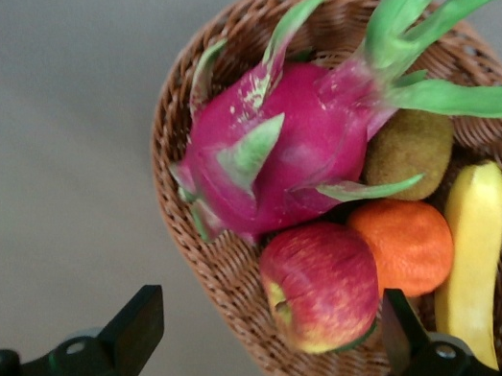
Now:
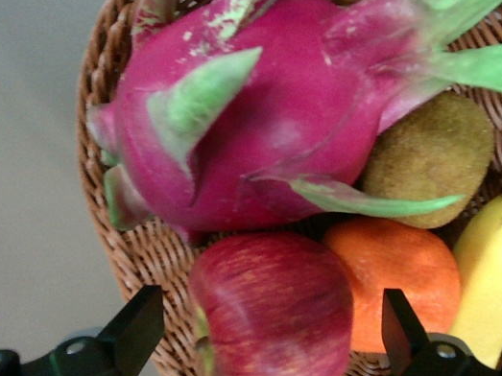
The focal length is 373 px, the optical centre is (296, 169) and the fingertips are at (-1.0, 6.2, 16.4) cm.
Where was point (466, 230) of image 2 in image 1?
[449, 196]
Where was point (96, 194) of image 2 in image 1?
[176, 225]
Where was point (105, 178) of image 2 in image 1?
[191, 210]
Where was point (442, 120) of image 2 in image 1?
[410, 122]
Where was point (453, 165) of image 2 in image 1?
[424, 152]
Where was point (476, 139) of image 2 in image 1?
[437, 130]
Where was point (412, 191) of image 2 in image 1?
[400, 176]
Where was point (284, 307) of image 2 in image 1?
[329, 267]
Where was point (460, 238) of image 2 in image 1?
[447, 202]
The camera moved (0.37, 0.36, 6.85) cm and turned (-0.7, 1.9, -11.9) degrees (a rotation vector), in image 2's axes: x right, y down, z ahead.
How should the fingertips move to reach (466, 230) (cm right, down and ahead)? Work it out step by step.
Match in image 1: (449, 196)
Lens distortion: small
Corrected for the turn = (449, 196) rotated by (0.7, -1.9, 11.9) degrees = (426, 220)
Disparity in x = 426 − 466 = -40 px
Pixels from centre = 426 − 296 = 130 px
Depth = (focal length × move right − pixels from centre × move ahead) / disparity = (373 × 0.37 − 130 × 6.85) / (-40) = (138.01 − 890.5) / (-40) = -752.49 / (-40) = 18.8 cm
Right of the camera = (x − centre x) × depth / focal length = (466 − 296) × 18.8 / 373 = 8.6 cm
Down from the camera = (y − centre y) × depth / focal length = (230 − 169) × 18.8 / 373 = 3.1 cm
From the fingertips = (right, down, depth) − fingertips = (8.6, 3.1, 18.8) − (-1.0, 6.2, 16.4) = (9.6, -3.1, 2.4) cm
If I closed now, would that point be between the fingertips? no
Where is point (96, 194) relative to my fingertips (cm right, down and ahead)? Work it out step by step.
Match in image 1: (176, 225)
Lens distortion: small
Corrected for the turn = (176, 225) rotated by (0.7, -1.9, 11.9) degrees = (154, 194)
Disparity in x = 154 − 96 = 58 px
Pixels from centre = 154 − 296 = -142 px
Depth = (focal length × move right − pixels from centre × move ahead) / disparity = (373 × 0.37 − (-142) × 6.85) / 58 = (138.01 − (-972.7)) / 58 = 1110.71 / 58 = 19.2 cm
Right of the camera = (x − centre x) × depth / focal length = (96 − 296) × 19.2 / 373 = -10.3 cm
Down from the camera = (y − centre y) × depth / focal length = (194 − 169) × 19.2 / 373 = 1.3 cm
From the fingertips = (right, down, depth) − fingertips = (-10.3, 1.3, 19.2) − (-1.0, 6.2, 16.4) = (-9.3, -4.9, 2.8) cm
If I closed now, would that point be between the fingertips? no
